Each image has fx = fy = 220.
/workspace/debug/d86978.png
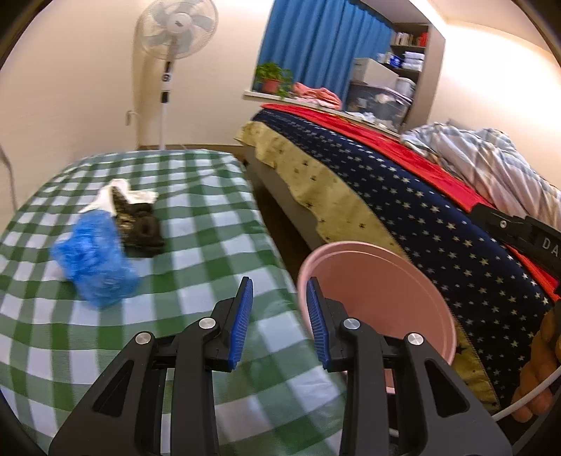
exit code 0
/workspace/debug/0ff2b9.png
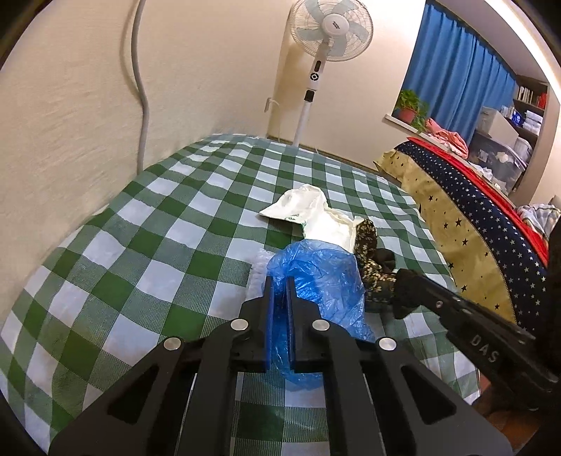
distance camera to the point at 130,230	16.2 centimeters.
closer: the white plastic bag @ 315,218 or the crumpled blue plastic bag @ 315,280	The crumpled blue plastic bag.
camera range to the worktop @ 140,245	15.7 centimeters.
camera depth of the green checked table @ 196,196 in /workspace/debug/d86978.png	31.5 centimeters.
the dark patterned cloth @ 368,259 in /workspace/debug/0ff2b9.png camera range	18.2 centimeters.
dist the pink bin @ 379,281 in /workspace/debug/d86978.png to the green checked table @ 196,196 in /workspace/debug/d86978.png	33.6 centimeters.
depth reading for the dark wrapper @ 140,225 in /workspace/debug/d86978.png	19.5 centimeters.
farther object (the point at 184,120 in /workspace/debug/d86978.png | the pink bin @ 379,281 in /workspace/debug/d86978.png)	The point at 184,120 in /workspace/debug/d86978.png.
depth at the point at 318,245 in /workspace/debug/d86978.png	56.2 centimeters.
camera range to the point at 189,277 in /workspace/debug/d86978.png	19.9 centimeters.
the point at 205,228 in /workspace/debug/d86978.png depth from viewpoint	26.1 centimeters.
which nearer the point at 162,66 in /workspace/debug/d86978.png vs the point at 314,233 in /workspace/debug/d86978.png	The point at 314,233 in /workspace/debug/d86978.png.
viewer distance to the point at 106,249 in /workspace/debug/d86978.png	15.0 centimeters.
